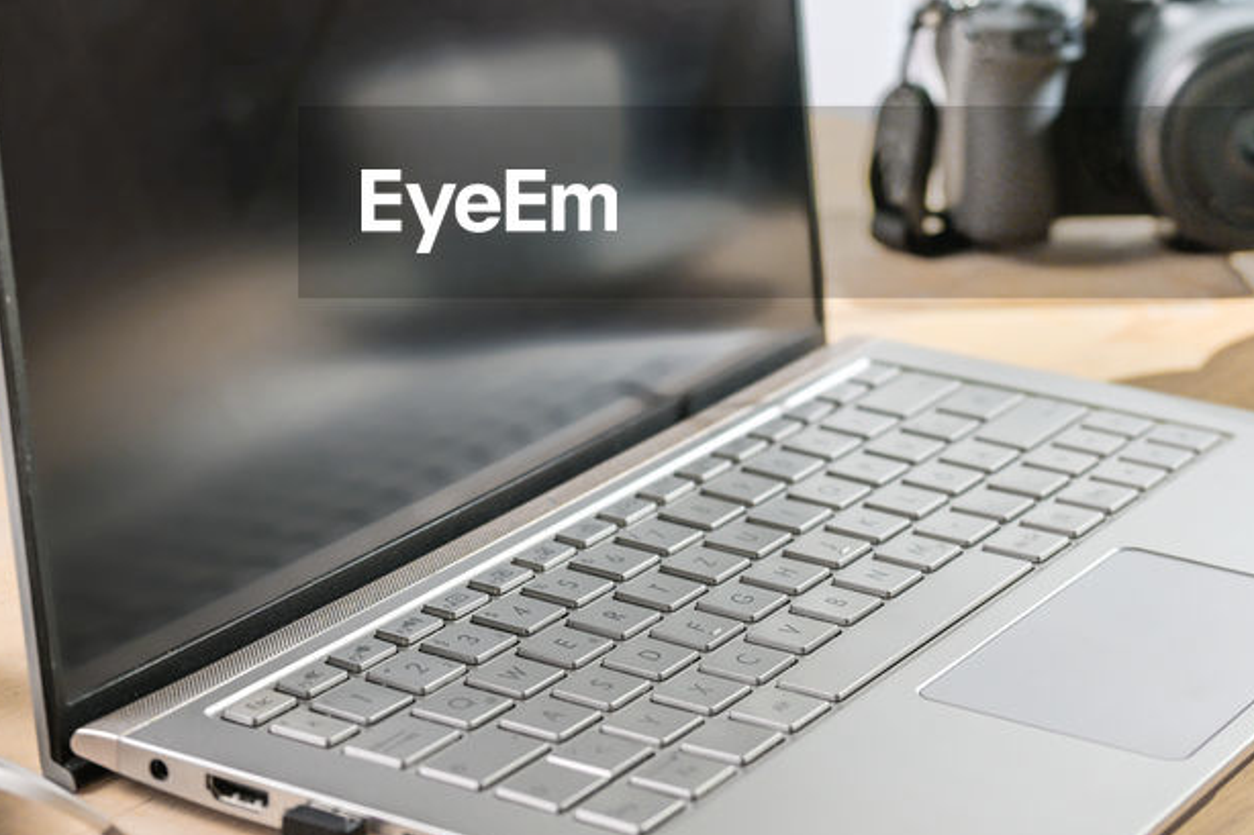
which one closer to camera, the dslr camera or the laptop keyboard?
laptop keyboard
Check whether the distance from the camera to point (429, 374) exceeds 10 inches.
yes
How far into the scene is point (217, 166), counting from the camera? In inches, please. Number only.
27.6
